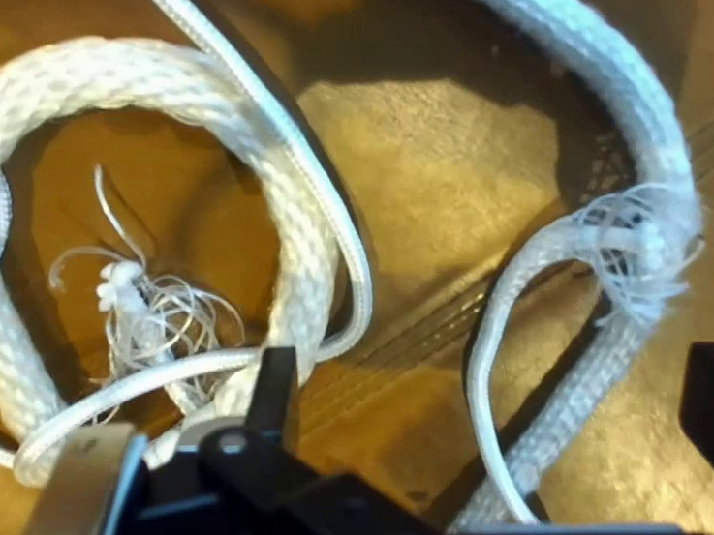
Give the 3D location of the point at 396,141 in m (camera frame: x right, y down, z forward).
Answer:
(0.011, -0.035, 0.199)

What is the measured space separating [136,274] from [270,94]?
2.72 inches

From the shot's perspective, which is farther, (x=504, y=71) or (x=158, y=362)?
(x=158, y=362)

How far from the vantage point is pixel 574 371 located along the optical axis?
22.4cm

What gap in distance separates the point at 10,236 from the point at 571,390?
177 mm

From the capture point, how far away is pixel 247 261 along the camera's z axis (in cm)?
21.3

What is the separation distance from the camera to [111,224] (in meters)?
0.208

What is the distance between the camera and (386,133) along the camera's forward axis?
0.198m

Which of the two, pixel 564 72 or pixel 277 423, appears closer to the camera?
pixel 277 423

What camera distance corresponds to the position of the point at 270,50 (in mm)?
189

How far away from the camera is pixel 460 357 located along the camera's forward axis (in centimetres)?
22.5

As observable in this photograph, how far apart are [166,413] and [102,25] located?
120mm

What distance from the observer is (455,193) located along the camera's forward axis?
0.670 ft

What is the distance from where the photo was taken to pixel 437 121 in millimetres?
197

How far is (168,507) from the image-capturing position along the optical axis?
0.104m

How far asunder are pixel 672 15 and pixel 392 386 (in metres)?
0.133

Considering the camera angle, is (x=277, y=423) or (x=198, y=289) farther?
(x=198, y=289)

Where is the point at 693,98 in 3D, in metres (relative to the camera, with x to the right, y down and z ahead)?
(0.091, -0.046, 0.193)

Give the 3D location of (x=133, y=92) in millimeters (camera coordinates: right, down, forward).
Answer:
(-57, -45, 185)

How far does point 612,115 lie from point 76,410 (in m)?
0.180

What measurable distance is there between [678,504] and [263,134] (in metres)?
0.189

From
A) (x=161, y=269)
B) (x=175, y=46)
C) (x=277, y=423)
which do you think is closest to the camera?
(x=277, y=423)

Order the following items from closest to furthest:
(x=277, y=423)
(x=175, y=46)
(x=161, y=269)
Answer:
(x=277, y=423)
(x=175, y=46)
(x=161, y=269)
